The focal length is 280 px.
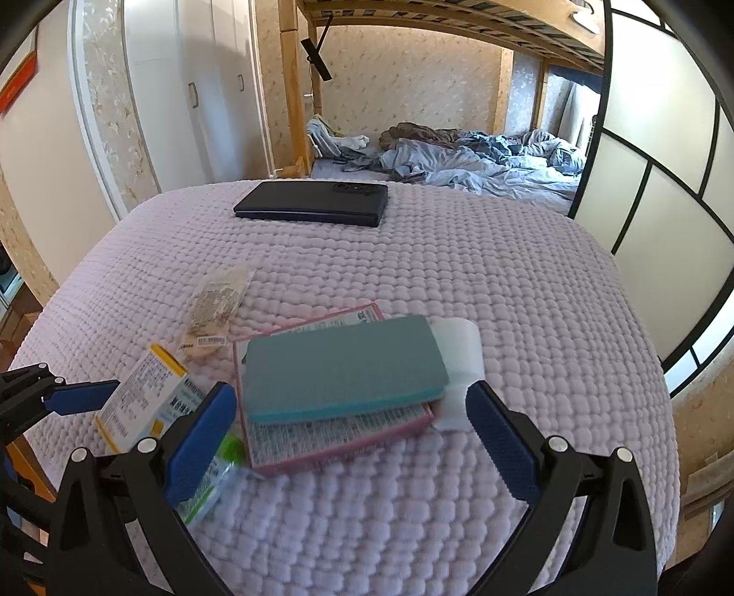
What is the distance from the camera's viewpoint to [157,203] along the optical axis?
0.37 m

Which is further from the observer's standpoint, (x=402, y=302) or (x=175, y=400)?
(x=402, y=302)

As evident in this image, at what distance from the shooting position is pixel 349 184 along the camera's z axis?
298 mm

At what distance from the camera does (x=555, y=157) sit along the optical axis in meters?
1.53

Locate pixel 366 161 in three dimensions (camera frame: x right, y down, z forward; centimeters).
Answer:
(6.5, -82.3, 141.7)

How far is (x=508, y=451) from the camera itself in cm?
7.2

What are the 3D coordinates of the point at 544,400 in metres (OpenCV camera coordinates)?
(0.119, 0.057, 0.142)

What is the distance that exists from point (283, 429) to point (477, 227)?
0.26m

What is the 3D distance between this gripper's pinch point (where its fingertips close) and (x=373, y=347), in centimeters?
2.1

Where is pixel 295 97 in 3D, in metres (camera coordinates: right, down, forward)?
(-0.225, -0.814, 0.846)

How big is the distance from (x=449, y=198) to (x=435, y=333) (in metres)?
0.23

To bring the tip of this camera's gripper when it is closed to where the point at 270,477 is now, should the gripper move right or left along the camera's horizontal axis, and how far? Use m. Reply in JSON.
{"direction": "left", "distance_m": 0.045}

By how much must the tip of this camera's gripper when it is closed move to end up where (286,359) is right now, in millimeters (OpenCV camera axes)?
(-33, -13, 0)

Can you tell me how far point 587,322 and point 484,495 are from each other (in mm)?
166

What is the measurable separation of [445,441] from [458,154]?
168.0 centimetres

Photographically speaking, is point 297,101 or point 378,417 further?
point 297,101

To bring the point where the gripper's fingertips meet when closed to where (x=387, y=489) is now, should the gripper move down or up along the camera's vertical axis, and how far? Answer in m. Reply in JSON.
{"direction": "down", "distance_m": 0.053}

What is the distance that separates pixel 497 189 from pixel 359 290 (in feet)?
4.10

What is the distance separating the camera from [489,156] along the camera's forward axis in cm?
151.2

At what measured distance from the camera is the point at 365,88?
6.553 feet

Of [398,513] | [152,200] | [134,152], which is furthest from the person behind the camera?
[134,152]

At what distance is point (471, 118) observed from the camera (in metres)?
2.21

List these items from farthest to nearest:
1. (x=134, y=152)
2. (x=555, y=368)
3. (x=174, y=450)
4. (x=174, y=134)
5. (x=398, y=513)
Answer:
(x=174, y=134) → (x=134, y=152) → (x=555, y=368) → (x=398, y=513) → (x=174, y=450)

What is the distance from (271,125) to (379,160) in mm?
1583

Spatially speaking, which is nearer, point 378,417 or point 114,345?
point 378,417

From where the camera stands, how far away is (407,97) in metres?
2.07

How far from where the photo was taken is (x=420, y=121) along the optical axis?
2270 millimetres
